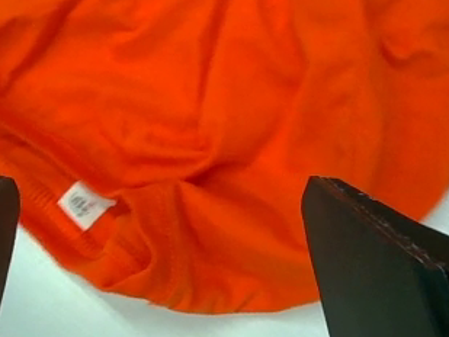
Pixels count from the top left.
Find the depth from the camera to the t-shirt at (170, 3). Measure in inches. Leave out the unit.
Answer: 13.5
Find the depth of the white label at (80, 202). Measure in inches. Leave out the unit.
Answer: 14.1
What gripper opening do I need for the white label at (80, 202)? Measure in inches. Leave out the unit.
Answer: 1.0
